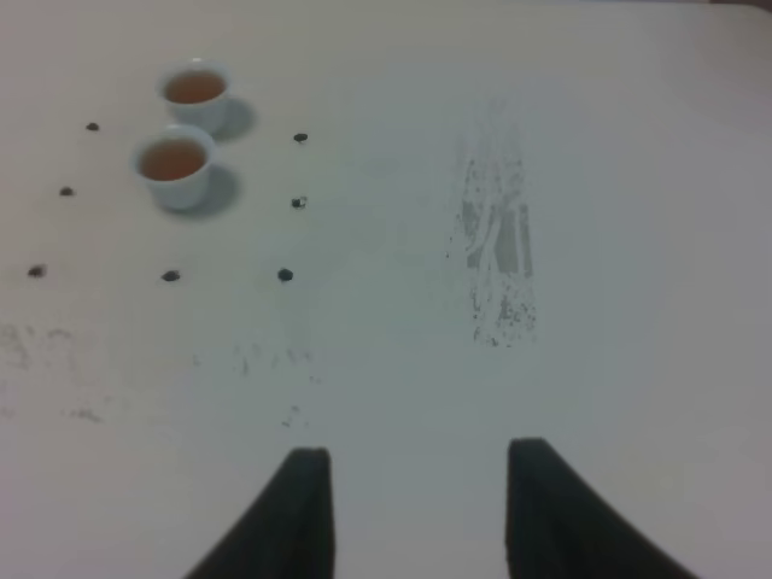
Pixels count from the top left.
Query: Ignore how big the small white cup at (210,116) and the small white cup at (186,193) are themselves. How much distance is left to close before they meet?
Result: approximately 2.8 cm
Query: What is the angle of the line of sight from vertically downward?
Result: approximately 38°
